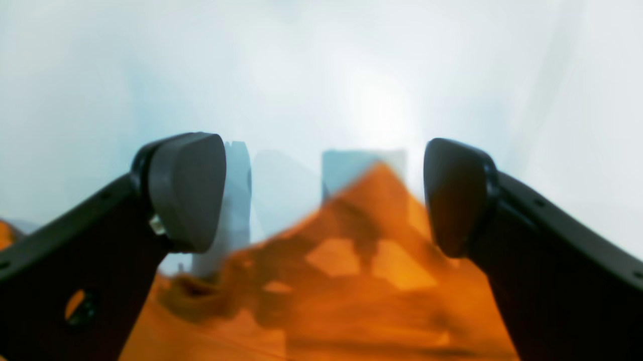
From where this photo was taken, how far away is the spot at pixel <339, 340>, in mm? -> 135 mm, roughly.
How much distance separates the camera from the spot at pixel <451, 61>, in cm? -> I'd say 11.0 cm.
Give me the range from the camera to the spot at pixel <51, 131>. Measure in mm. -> Maybe 152 mm.
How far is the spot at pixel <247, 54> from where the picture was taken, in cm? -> I'd estimate 12.7 cm.
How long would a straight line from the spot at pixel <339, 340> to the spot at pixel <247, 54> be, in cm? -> My estimate is 14.4 cm.
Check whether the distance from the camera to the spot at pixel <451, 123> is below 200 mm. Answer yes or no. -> Yes
